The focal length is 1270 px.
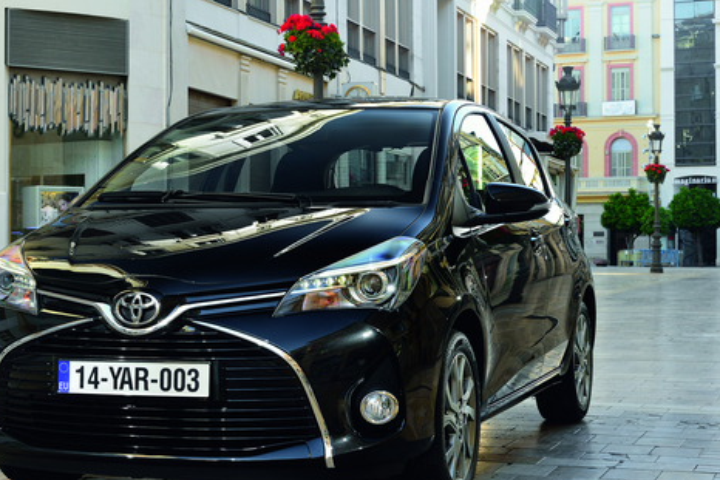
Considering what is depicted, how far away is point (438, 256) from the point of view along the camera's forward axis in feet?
15.3

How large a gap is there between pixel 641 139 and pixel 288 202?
7515cm

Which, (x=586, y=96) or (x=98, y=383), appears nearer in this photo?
(x=98, y=383)

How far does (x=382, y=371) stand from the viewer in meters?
4.22

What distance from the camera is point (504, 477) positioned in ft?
17.9

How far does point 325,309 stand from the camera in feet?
13.7

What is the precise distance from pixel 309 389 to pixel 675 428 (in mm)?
3431

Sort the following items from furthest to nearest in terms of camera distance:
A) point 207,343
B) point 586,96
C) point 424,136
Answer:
1. point 586,96
2. point 424,136
3. point 207,343

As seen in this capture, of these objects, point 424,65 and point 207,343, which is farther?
point 424,65

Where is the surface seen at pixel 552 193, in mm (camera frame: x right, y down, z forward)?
(1079, -260, 7218)

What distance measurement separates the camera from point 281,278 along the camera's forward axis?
4195 mm

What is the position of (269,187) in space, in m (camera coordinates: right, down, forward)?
(-0.37, -0.22, 5.24)

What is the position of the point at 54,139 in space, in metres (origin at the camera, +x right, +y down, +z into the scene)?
(-4.73, -1.56, 19.59)

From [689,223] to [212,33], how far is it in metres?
53.5

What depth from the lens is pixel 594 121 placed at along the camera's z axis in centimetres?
7882

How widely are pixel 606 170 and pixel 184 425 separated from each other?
76.0 m

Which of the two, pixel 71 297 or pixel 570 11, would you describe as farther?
pixel 570 11

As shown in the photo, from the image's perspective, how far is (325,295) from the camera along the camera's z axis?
4.20 m

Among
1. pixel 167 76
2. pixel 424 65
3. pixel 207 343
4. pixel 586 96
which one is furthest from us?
pixel 586 96

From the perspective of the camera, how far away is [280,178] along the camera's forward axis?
17.3ft

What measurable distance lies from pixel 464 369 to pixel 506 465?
107 centimetres

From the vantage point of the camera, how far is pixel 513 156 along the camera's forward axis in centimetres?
647

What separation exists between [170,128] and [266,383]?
7.12 feet
